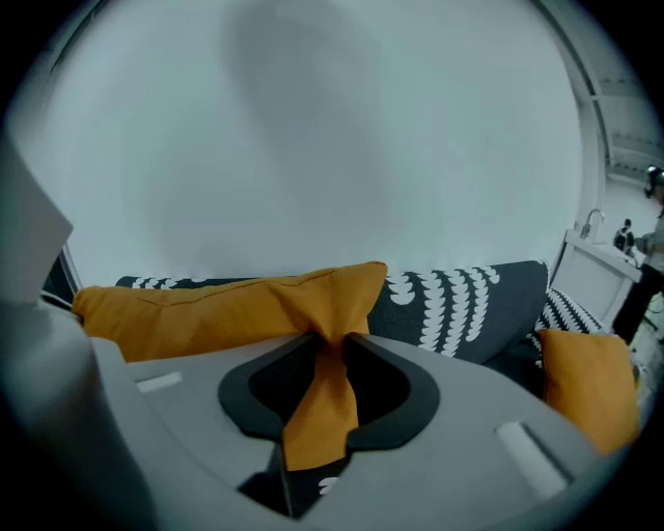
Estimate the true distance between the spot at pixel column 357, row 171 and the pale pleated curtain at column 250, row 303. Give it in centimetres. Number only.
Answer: Not in this picture
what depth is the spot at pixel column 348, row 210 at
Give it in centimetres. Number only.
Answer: 26
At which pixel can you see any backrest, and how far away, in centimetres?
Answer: column 455, row 296, 28 cm
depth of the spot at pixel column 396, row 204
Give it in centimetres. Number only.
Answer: 26
